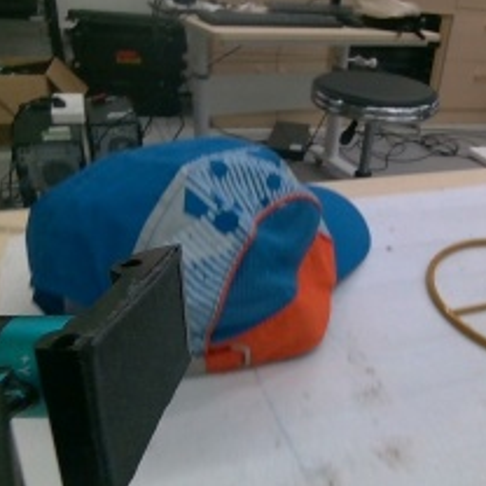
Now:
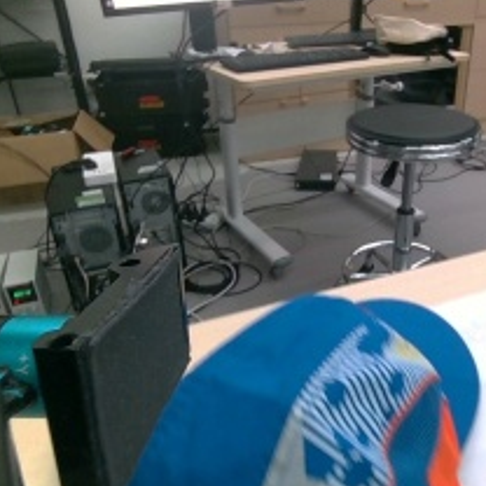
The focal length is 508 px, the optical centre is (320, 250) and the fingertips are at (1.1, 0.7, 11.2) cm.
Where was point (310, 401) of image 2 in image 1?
[197, 166]
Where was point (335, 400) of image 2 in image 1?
[218, 173]
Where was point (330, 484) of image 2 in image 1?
[202, 222]
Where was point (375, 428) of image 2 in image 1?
[249, 204]
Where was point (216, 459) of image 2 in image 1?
[116, 196]
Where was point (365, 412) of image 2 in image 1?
[242, 190]
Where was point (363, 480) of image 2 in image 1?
[231, 228]
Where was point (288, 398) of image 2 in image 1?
[179, 162]
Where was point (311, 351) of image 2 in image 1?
[207, 148]
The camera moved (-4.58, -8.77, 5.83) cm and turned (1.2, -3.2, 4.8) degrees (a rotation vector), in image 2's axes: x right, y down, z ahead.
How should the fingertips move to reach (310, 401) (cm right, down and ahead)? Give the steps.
Same point in image 1: (197, 166)
Lens distortion: small
With the camera's turn undone = (197, 166) rotated by (-1.2, 3.2, -4.8) degrees = (221, 187)
Shift in y = 187 - 401 = -214 px
Pixels from centre = 187 - 250 = -63 px
Depth = (focal length × move down - pixels from centre × move ahead) / shift = (508 × (-8.77) - (-63) × 5.83) / (-214) = (-4455.16 - (-367.29)) / (-214) = -4087.87 / (-214) = 19.1 cm
Right of the camera = (x - centre x) × depth / focal length = (310 - 320) × 19.1 / 508 = -0.4 cm
Down from the camera = (y - centre y) × depth / focal length = (401 - 250) × 19.1 / 508 = 5.7 cm
From the fingertips = (right, down, depth) - fingertips = (-0.4, 5.7, 19.1) - (1.1, 0.7, 11.2) = (-1.5, 5.0, 7.9) cm
Between the fingers? no
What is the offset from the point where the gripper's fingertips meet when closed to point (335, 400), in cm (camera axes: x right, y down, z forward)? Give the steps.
Same point in image 1: (218, 173)
Lens distortion: small
With the camera's turn undone = (218, 173) rotated by (-1.2, 3.2, -4.8) degrees = (242, 192)
Shift in y = 192 - 400 = -208 px
Pixels from centre = 192 - 250 = -58 px
Depth = (focal length × move down - pixels from centre × move ahead) / shift = (508 × (-8.77) - (-58) × 5.83) / (-208) = (-4455.16 - (-338.14)) / (-208) = -4117.02 / (-208) = 19.8 cm
Right of the camera = (x - centre x) × depth / focal length = (335 - 320) × 19.8 / 508 = 0.6 cm
Down from the camera = (y - centre y) × depth / focal length = (400 - 250) × 19.8 / 508 = 5.8 cm
From the fingertips = (right, down, depth) - fingertips = (0.6, 5.8, 19.8) - (1.1, 0.7, 11.2) = (-0.5, 5.1, 8.6) cm
Between the fingers? no
